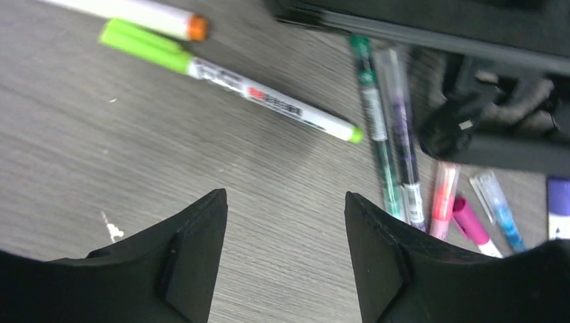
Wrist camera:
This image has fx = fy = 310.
Q1. depth of the lime pen @ (258, 98)
[centimeters]
A1. 16.0 centimeters

Q2. Say which is more distant from the camera: point (528, 21) or point (228, 75).
A2. point (228, 75)

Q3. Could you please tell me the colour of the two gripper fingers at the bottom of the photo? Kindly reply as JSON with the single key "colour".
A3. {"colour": "black"}

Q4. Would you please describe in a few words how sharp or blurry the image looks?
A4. Somewhat soft and slightly blurry

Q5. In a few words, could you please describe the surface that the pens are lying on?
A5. A grey, wood-grain surface

Q6. Depth comparison between point (546, 31) and point (534, 214): which is farther?
A6. point (534, 214)

Q7. What's the camera's distance to point (320, 74)? [centimeters]
A7. 16.8 centimeters

